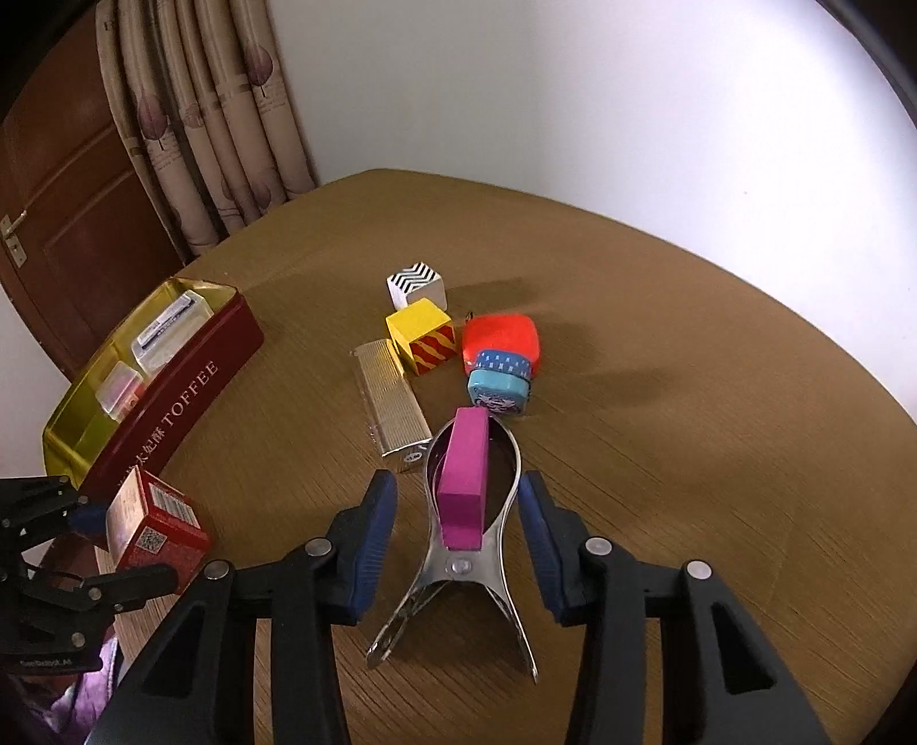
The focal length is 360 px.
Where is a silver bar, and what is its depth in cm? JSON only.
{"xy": [395, 401], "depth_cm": 19.0}
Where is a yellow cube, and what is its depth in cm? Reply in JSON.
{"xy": [421, 335], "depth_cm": 20.2}
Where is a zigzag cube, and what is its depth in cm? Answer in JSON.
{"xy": [415, 283], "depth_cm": 23.3}
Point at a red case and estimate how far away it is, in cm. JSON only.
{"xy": [501, 341], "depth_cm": 20.0}
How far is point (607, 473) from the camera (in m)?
0.164
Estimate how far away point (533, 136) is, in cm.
32.6
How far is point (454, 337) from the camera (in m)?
0.238
